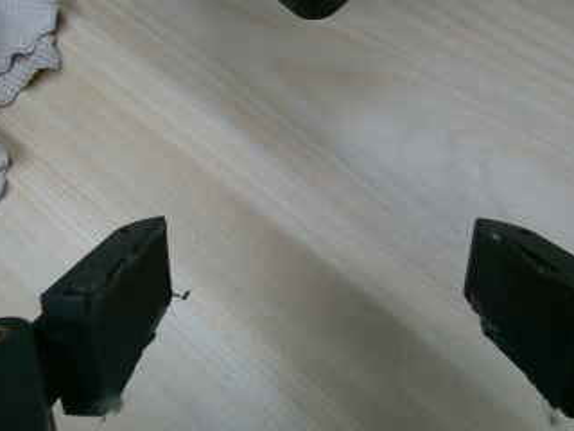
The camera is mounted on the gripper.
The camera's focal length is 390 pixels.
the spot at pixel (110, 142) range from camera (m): 0.163
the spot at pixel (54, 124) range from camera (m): 0.168
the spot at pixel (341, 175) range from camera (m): 0.148
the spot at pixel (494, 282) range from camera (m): 0.084
